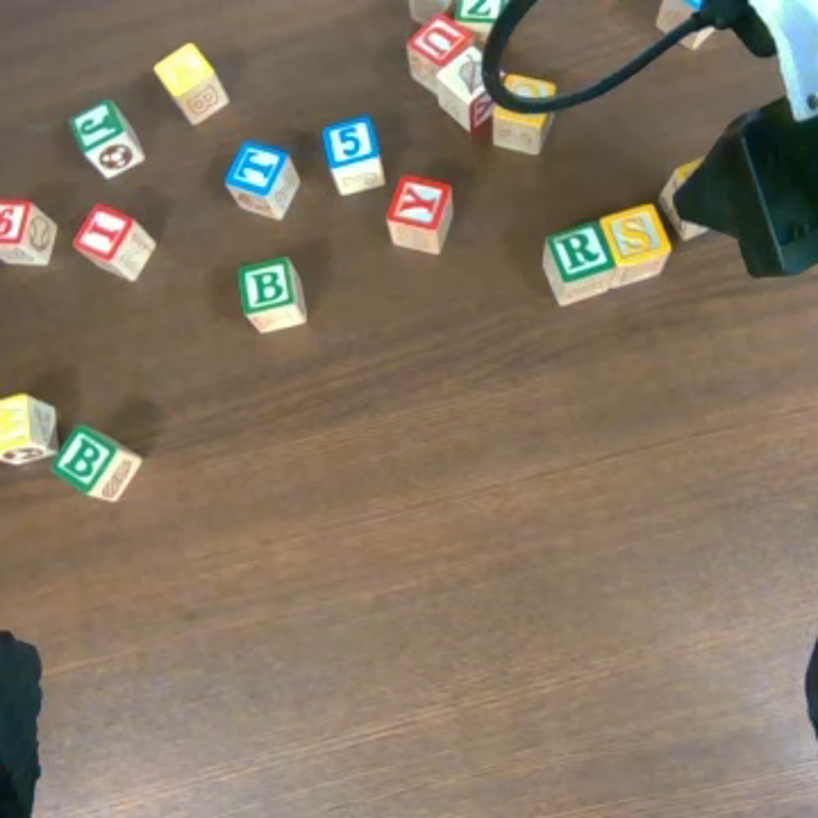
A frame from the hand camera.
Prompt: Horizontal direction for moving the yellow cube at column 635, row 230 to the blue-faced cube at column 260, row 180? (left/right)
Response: left

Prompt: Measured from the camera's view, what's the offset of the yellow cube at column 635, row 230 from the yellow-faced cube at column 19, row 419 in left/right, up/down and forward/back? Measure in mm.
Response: 342 mm to the right, 102 mm up and 18 mm back

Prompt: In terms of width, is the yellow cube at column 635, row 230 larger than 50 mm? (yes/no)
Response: no

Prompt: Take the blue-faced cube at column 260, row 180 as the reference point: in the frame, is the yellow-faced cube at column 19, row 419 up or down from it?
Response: down

